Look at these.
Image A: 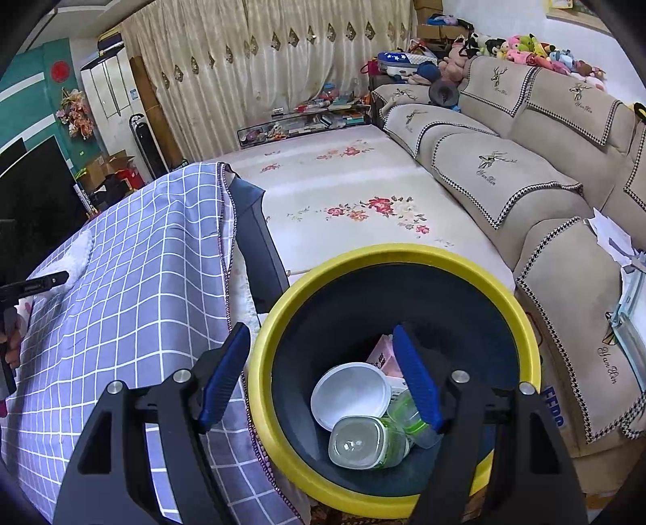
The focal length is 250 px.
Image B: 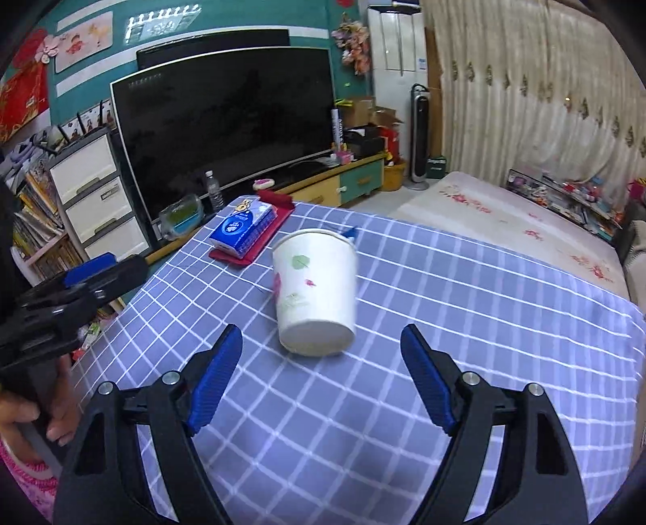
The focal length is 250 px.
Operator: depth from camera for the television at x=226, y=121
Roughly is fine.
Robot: Approx. 1.19m.
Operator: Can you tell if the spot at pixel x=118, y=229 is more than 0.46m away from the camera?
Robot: Yes.
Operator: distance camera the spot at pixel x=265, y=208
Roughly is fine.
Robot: Approx. 0.30m.
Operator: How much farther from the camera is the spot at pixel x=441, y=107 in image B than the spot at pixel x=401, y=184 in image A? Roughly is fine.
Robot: 0.76m.
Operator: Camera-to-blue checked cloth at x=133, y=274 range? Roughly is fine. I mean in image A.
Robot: Approx. 0.20m.
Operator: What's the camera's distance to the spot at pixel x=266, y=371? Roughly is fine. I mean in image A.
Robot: Approx. 0.17m.
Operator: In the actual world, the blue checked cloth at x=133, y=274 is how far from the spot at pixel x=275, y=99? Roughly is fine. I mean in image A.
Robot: Approx. 2.63m.
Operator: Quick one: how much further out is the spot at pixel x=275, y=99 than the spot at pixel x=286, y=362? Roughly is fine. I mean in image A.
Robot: Approx. 1.95m.
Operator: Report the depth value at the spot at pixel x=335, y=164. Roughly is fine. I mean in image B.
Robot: Approx. 1.60m.
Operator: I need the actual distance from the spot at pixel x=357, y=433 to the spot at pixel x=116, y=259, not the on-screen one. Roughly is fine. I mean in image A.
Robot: Approx. 0.32m.
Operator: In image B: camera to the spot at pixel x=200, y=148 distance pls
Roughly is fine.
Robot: Approx. 1.16m.
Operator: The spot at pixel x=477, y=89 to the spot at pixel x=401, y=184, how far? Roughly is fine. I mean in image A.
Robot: Approx. 1.06m.
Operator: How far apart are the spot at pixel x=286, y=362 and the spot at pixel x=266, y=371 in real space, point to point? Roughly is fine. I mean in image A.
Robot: Approx. 0.03m.
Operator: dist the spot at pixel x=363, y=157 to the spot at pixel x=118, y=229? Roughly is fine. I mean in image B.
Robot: Approx. 1.66m.
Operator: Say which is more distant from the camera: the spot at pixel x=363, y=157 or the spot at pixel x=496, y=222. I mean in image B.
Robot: The spot at pixel x=363, y=157.
